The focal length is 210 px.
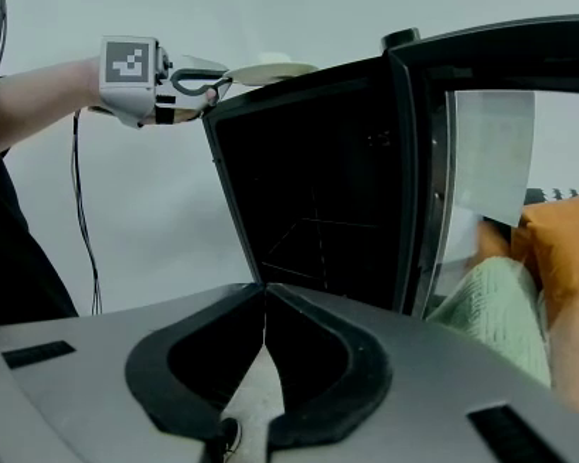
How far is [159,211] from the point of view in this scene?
63.3 cm

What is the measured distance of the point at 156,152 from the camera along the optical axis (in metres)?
0.575

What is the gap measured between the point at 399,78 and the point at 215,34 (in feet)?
3.015

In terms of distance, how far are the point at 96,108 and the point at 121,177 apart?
17.11 inches

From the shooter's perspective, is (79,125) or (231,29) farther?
(231,29)

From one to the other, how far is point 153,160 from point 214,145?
1.165 ft

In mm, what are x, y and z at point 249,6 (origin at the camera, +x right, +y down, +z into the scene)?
(-131, -858, 531)

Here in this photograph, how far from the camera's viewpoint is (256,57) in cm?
65.2

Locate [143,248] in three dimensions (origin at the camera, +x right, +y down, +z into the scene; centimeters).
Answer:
(-46.7, 7.4, 61.3)

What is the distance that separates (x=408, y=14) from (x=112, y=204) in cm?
103.0

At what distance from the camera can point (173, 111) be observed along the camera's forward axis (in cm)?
18.6

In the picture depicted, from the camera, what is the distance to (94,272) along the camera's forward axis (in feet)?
1.618

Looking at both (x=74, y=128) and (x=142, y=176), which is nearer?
(x=74, y=128)

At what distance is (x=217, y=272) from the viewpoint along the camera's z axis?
2.920 feet

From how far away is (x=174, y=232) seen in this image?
696 millimetres

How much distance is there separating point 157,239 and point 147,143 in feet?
1.058

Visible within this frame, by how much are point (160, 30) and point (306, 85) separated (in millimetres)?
702

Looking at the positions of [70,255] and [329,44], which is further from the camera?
[329,44]

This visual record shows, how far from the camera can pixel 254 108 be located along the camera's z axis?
0.281 meters

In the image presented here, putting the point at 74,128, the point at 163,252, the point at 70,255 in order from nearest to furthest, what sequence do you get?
the point at 74,128 → the point at 70,255 → the point at 163,252

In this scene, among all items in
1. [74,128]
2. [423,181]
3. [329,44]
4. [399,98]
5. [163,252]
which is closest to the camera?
[399,98]

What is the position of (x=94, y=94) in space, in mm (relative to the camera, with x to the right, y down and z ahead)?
(-200, -131, 135)

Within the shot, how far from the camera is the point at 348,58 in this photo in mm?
529
